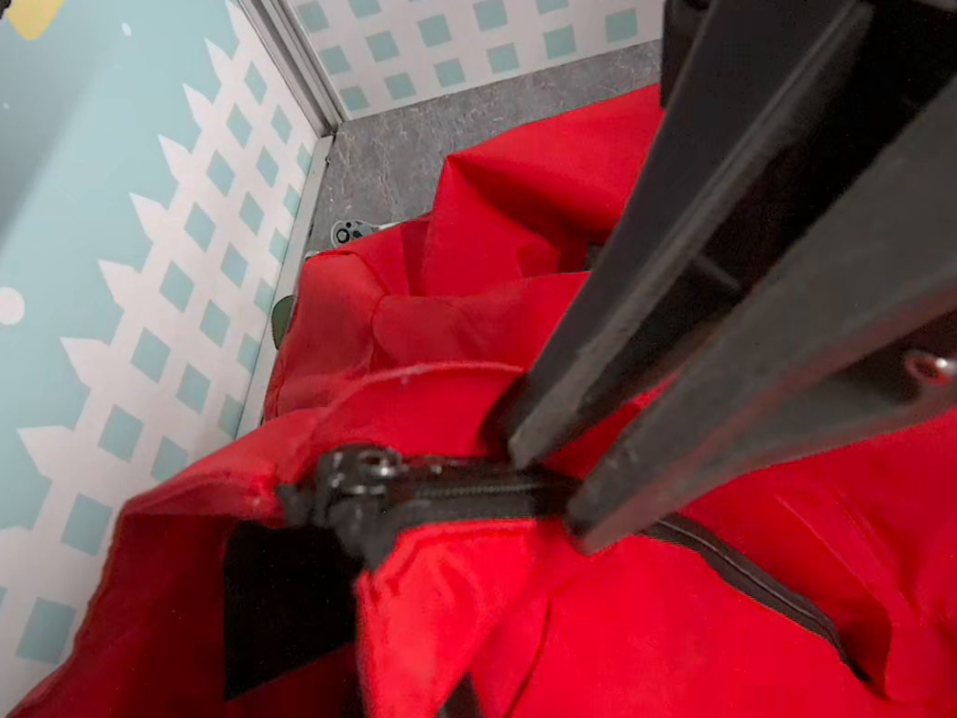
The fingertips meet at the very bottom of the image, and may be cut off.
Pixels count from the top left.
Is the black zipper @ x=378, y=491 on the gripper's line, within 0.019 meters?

No

